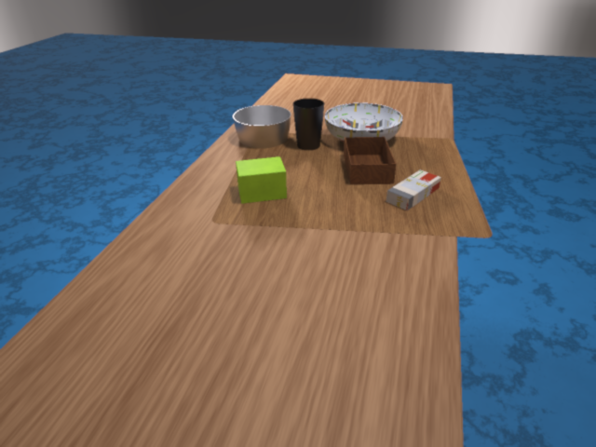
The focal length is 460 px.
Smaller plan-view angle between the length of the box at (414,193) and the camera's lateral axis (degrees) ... 46 deg
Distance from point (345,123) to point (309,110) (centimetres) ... 16.3 centimeters
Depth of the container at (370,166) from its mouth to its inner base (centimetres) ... 3.9 centimeters
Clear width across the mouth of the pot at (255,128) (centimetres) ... 12.2 centimeters
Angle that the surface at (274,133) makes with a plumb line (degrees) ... 8 deg
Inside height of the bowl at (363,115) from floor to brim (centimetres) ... 4.8 centimeters
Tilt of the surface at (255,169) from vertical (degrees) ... 90 deg
